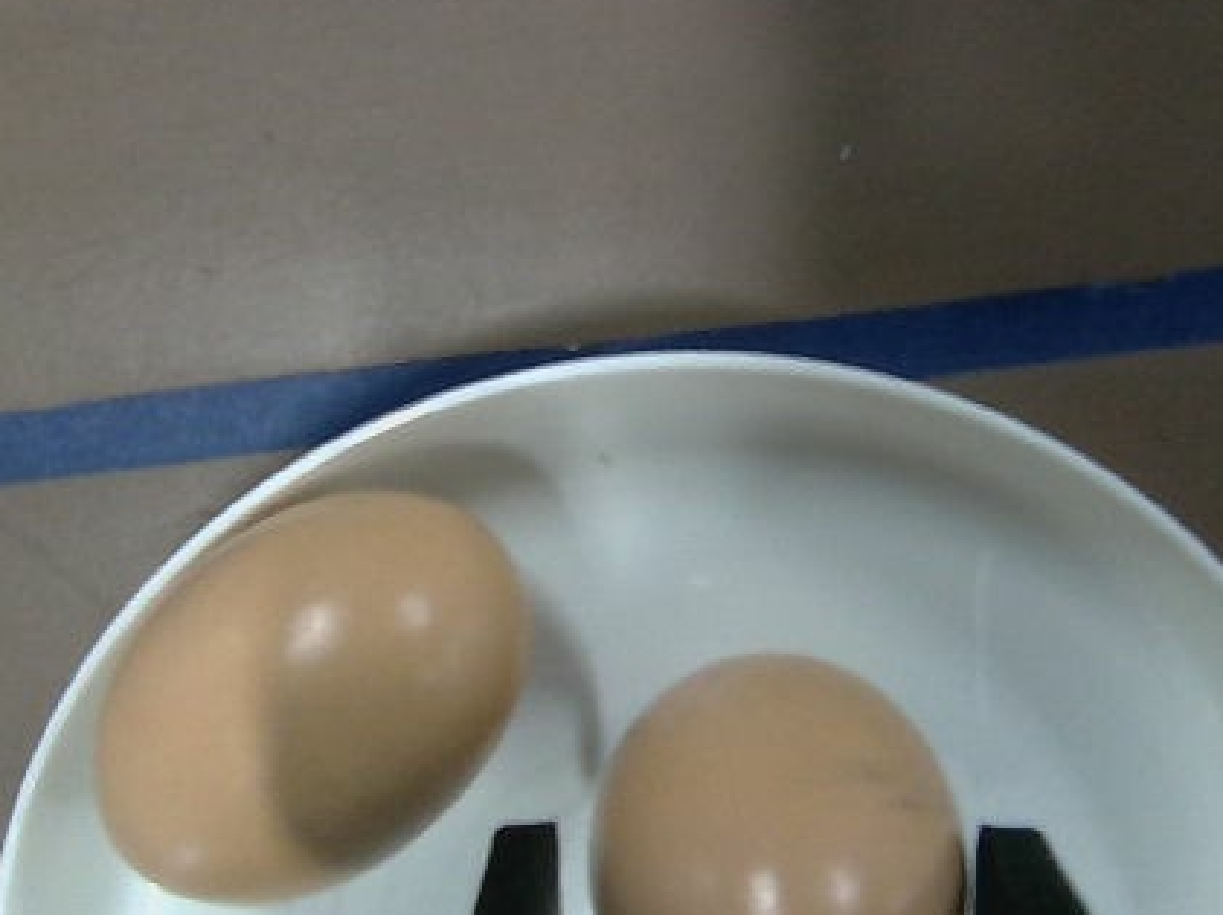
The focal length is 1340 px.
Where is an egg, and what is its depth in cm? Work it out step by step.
Position in the image: (777, 861)
Edges: (591, 869), (965, 869)
Span in pixels = 965 - 591 = 374 px
Real span ≈ 4.0 cm
Distance = focal length * real span / span in pixels = 1340 * 4.0 / 374 = 14.3 cm
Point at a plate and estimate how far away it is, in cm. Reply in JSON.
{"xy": [1151, 643], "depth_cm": 18.2}
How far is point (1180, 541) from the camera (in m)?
0.17
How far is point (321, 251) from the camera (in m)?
0.18
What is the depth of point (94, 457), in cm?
18.6
